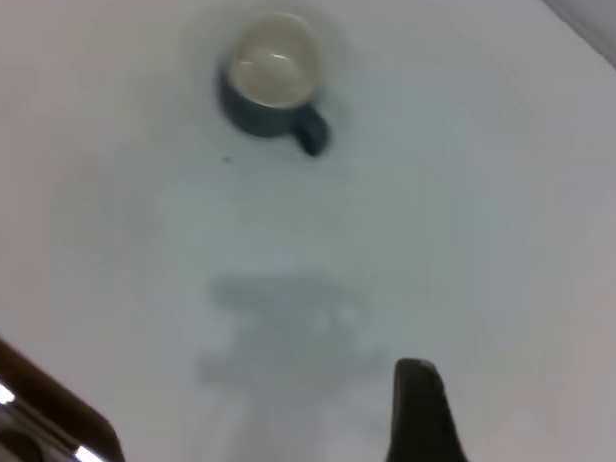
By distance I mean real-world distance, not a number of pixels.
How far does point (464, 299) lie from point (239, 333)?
0.219 meters

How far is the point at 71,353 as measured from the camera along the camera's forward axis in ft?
1.749

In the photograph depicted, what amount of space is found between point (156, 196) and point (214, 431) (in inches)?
8.61

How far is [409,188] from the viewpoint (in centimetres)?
59.1

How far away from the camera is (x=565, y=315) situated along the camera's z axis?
60.7cm

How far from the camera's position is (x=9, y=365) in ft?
1.719

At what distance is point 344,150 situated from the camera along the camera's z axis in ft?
1.917

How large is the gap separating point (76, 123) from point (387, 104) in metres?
0.290

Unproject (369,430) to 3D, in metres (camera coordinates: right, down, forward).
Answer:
(0.057, 0.186, 0.568)

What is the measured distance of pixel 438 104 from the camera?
60.2 cm

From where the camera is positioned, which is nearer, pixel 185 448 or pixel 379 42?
pixel 185 448

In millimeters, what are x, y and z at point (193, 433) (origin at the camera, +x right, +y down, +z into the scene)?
(-102, 181, 544)

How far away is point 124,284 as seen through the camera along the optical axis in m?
0.544

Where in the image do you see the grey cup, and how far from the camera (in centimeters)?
(271, 81), 50.8 centimeters

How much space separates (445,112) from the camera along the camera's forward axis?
23.71 inches

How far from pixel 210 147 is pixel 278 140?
64mm

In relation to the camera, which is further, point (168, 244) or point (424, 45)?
point (424, 45)
